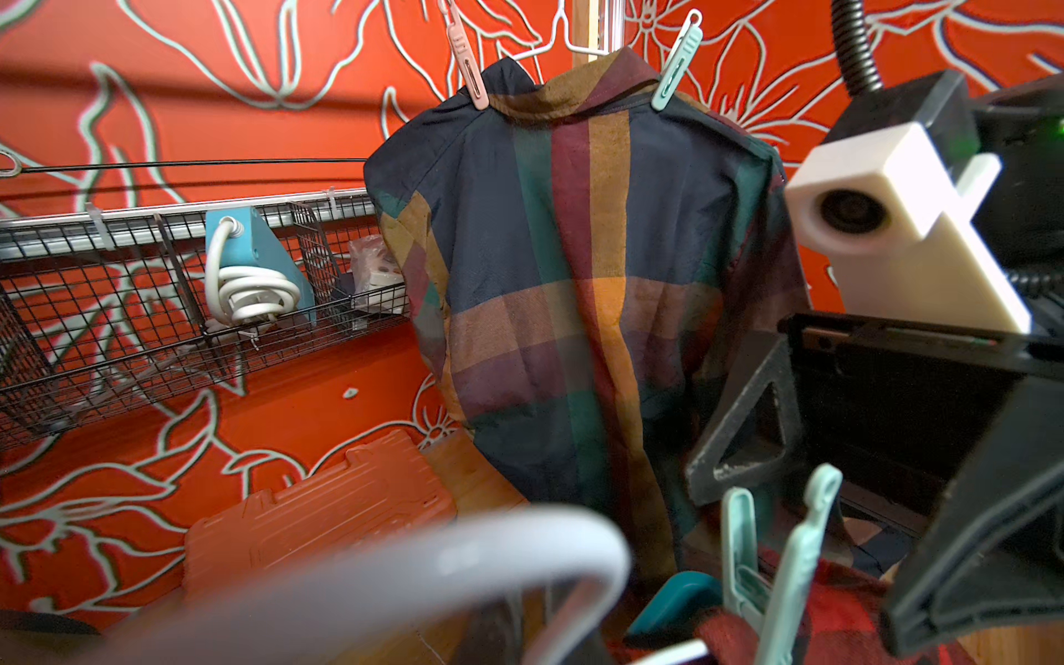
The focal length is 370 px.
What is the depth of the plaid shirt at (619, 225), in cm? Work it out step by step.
Real span ≈ 36.2 cm
Endpoints: (473, 434), (702, 107)
Apparent span = √((702 - 473)² + (434 - 107)²) = 399 px
Distance from the camera = focal length · real span / apparent span = 370 · 36.2 / 399 = 33.6 cm
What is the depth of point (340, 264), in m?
0.49
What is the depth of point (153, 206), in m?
0.36
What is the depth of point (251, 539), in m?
0.43
